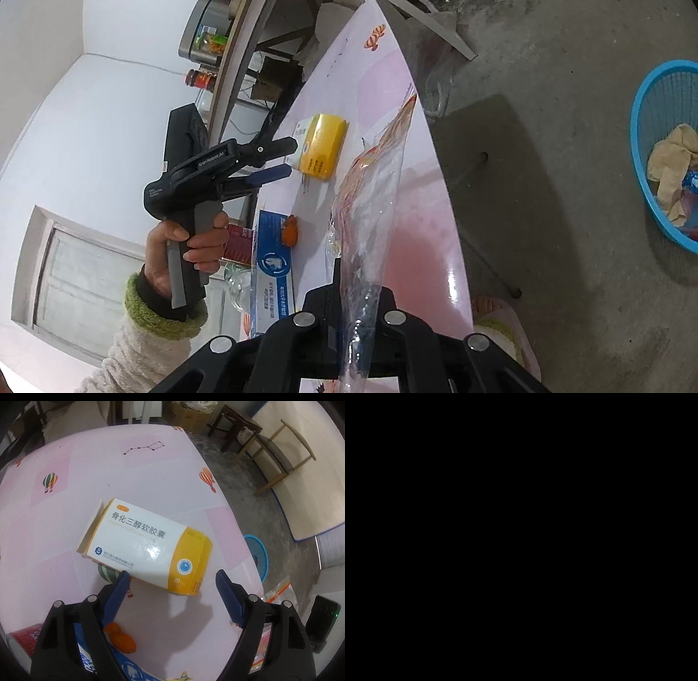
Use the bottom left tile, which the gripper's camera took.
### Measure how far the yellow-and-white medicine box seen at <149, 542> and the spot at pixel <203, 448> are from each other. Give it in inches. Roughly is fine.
46 inches

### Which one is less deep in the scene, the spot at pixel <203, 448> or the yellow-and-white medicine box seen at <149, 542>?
the yellow-and-white medicine box seen at <149, 542>

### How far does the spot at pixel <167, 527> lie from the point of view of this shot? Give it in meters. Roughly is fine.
0.15 meters

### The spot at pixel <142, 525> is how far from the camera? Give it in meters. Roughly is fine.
0.14 meters

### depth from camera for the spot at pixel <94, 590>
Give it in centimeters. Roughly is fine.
13 centimeters

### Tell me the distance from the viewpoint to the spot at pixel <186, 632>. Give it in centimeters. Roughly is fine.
14 centimeters

